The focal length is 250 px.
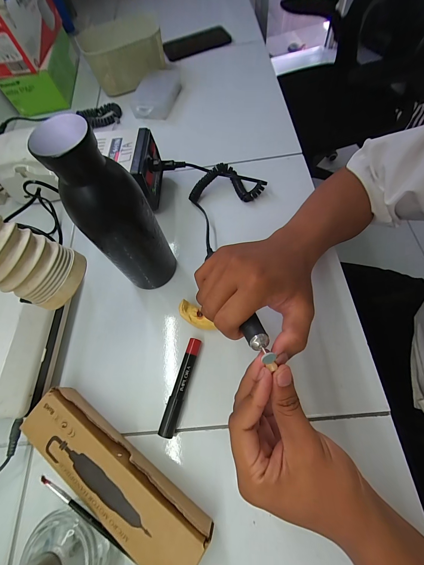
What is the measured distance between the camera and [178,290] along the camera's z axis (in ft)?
1.148

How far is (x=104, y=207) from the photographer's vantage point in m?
0.223

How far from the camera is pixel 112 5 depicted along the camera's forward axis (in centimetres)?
75.1

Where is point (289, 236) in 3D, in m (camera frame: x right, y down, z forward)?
(0.082, -0.049, 0.261)

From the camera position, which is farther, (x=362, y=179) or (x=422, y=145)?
(x=362, y=179)

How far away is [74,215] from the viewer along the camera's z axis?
0.220 metres

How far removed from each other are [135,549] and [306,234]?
1.084 ft

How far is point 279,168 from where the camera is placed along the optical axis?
1.464 feet

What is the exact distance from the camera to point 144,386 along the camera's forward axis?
1.016 feet

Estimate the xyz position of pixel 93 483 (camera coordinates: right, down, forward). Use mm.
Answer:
(-113, 192, 234)

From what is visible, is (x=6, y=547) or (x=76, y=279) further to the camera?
(x=6, y=547)

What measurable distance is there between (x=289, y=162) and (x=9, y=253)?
1.416 feet

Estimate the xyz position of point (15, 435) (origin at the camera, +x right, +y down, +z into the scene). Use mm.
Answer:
(-214, 167, 268)

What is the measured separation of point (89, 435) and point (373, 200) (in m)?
0.431

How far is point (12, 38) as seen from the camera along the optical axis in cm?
44.7

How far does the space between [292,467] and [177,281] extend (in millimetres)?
248

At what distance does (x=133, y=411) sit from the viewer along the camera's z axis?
293 millimetres

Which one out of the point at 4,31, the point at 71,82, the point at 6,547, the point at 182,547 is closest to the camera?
the point at 182,547

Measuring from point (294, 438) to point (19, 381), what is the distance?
0.281 metres

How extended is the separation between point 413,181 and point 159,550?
1.429 ft

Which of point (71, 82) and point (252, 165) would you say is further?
point (71, 82)

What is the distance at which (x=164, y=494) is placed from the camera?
228 millimetres

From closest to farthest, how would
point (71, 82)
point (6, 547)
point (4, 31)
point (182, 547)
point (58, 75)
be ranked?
point (182, 547) < point (6, 547) < point (4, 31) < point (58, 75) < point (71, 82)
